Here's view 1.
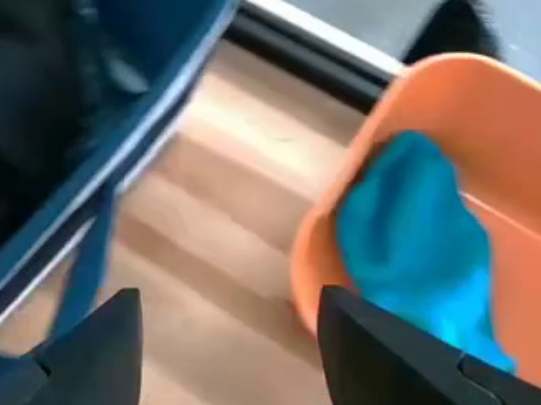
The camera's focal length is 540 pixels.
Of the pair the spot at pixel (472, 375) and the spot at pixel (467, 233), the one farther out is the spot at pixel (467, 233).
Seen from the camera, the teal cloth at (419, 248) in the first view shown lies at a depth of 287 mm.
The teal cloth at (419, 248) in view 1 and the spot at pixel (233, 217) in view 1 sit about 97 mm from each other.
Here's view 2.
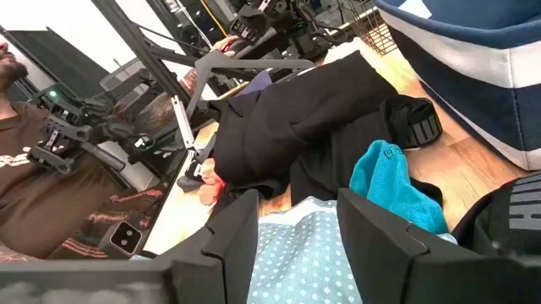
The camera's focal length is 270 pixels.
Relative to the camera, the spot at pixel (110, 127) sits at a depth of 792 mm.
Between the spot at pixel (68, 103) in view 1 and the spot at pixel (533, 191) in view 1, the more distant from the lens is the spot at pixel (533, 191) in view 1.
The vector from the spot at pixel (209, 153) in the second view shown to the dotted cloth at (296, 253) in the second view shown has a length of 342 mm.
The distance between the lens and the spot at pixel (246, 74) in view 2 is 710 mm.
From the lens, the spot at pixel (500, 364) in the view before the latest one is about 267 mm away.
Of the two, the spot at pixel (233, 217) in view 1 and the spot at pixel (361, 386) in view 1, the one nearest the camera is the spot at pixel (361, 386) in view 1.
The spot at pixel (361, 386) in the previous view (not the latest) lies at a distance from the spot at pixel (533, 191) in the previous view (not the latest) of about 243 mm.
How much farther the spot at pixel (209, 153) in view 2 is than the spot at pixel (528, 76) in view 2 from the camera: 353 mm.
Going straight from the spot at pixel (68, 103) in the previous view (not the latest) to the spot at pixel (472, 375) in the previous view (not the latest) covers 179 mm.
